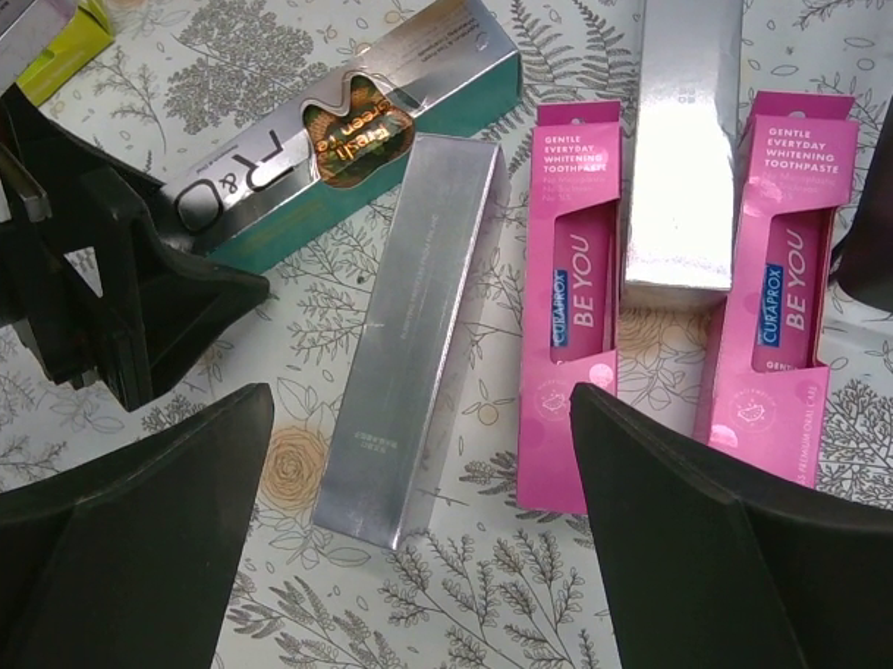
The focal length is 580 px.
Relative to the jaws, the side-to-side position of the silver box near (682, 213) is 4 inches to the right.
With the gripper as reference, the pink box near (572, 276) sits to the right.
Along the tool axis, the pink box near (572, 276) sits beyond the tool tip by 3 inches.
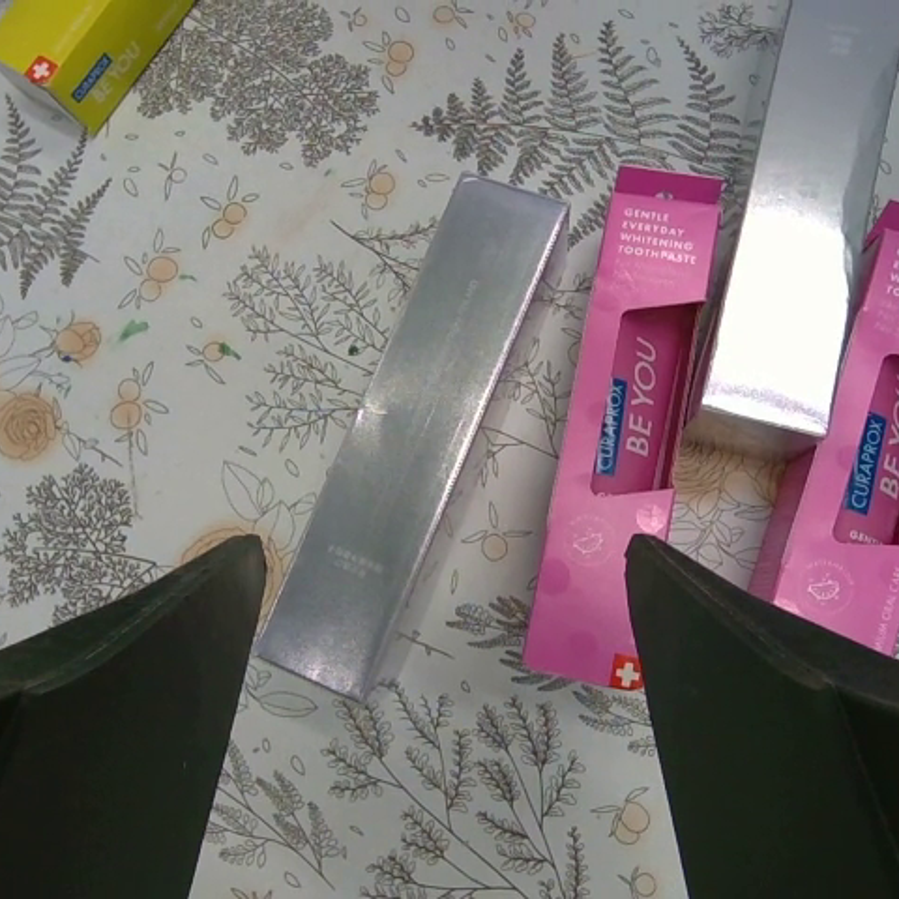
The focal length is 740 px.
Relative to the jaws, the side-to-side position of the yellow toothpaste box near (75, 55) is 6 inches to the left.
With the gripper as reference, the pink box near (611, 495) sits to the right.
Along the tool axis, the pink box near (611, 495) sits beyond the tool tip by 2 inches.
